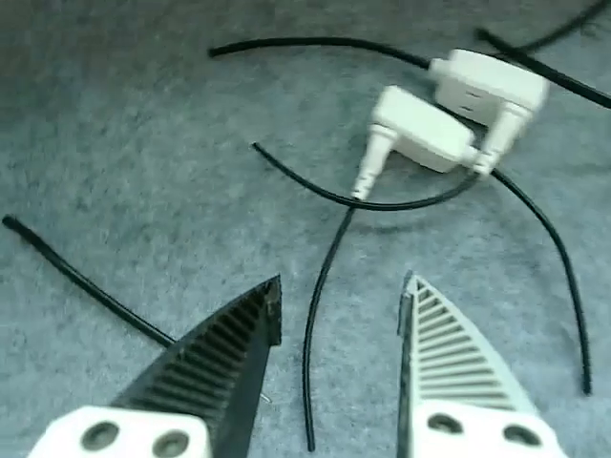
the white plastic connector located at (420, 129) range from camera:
21 centimeters
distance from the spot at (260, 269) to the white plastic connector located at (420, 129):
11 centimeters
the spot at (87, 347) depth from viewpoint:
22 centimeters
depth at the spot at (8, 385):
22 centimeters
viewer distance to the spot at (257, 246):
23 centimeters
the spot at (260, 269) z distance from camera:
23 centimeters
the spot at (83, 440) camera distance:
7 centimeters
